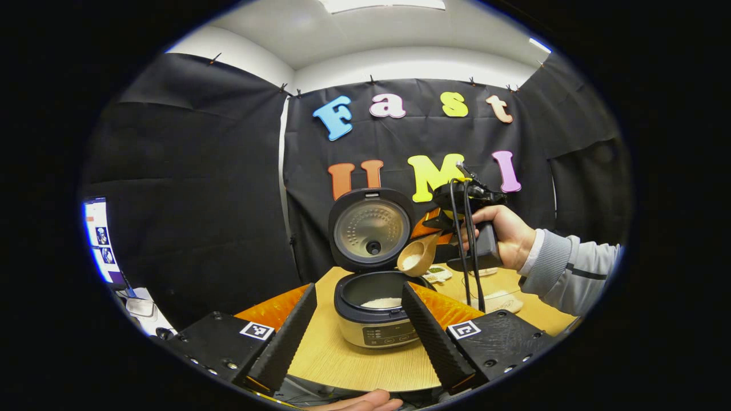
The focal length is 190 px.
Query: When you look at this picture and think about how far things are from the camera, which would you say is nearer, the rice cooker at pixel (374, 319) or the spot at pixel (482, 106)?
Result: The rice cooker at pixel (374, 319).
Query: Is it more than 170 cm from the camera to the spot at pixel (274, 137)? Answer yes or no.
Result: No.
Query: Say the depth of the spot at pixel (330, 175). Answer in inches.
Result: 39.2 in.
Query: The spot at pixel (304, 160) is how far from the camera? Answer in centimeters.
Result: 100.8 cm.
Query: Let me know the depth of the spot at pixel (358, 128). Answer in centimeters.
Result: 98.0 cm.
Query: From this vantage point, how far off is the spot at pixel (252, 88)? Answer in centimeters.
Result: 69.1 cm.
